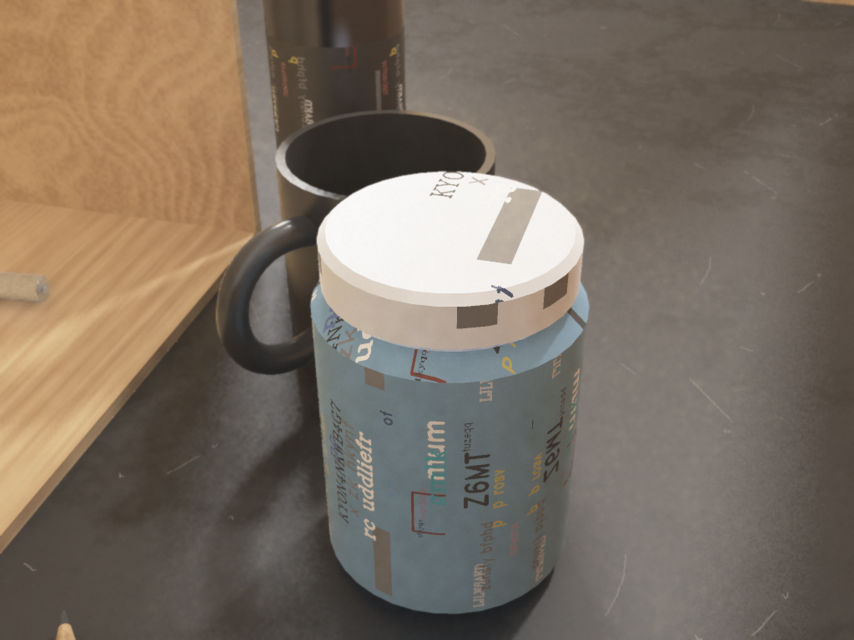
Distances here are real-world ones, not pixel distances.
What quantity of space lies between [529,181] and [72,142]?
207 millimetres

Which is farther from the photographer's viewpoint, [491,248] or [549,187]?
[549,187]

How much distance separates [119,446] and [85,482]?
0.058 ft

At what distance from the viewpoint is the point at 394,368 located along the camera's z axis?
221 millimetres

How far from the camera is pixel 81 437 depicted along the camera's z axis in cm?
32.0

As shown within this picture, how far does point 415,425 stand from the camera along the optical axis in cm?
22.6

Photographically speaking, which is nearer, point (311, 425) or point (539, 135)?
point (311, 425)

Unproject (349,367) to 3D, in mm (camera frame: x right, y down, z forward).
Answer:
(-18, 11, 227)

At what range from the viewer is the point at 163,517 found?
0.30 meters

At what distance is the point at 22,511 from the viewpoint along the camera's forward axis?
294 millimetres

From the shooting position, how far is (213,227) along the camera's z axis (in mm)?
434

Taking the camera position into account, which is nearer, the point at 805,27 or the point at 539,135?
the point at 539,135

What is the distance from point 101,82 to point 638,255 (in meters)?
0.23

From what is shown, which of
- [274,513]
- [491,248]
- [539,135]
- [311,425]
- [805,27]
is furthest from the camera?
[805,27]

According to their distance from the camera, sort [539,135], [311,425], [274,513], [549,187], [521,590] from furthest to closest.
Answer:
[539,135], [549,187], [311,425], [274,513], [521,590]

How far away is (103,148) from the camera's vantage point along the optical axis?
42.7 cm

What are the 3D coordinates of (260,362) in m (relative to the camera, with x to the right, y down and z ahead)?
(-0.052, 0.013, 0.317)

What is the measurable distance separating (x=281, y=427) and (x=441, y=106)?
281 millimetres

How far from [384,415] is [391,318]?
0.083 feet

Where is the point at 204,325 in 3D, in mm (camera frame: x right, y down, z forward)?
(-84, 2, 381)

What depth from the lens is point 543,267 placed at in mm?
219

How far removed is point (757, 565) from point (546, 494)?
7.4 centimetres

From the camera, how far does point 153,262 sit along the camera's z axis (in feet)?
1.35
